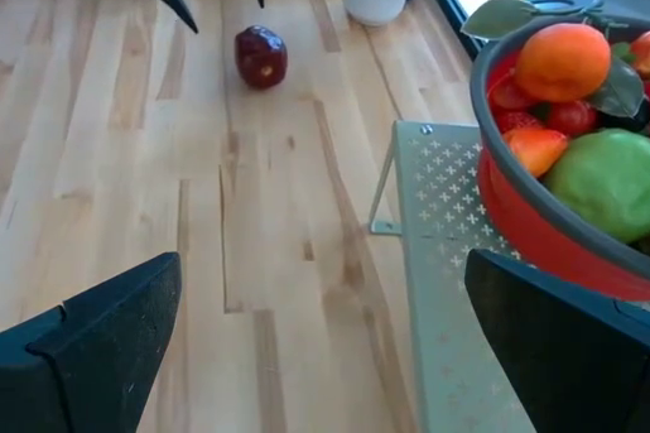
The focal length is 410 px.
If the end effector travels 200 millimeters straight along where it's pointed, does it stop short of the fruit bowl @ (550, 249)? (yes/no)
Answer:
No.
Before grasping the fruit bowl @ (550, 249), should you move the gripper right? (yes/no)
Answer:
Yes.
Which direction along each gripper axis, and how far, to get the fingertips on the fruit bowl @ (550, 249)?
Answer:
124 millimeters to the right, 42 millimeters down, 97 millimeters forward.
